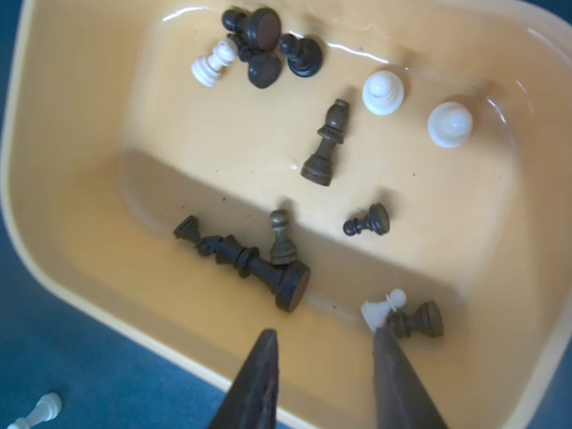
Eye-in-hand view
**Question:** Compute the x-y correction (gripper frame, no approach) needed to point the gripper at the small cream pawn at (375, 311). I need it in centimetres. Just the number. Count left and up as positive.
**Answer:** [-3.2, -5.7]

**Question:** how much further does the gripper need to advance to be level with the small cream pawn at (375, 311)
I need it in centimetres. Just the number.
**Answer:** 6.4

